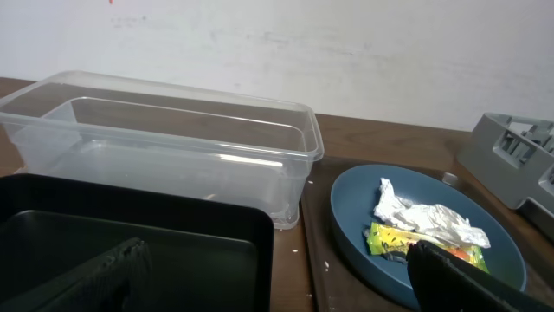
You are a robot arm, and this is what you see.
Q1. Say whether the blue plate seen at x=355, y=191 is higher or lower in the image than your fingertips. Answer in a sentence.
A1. In the image, the blue plate seen at x=355, y=191 appears higher than the fingertips.

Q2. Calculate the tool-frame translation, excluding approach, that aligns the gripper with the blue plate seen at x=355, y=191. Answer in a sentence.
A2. To line the gripper up with the blue plate seen at x=355, y=191 in its own frame, it should move 9.9 cm to the right and 13.0 cm down.

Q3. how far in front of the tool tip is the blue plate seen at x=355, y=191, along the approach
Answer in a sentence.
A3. The gripper's remaining advance to be level with the blue plate seen at x=355, y=191 is 23.8 cm.

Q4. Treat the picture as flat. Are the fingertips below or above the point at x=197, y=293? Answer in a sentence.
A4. In the picture, the fingertips are above the point at x=197, y=293.

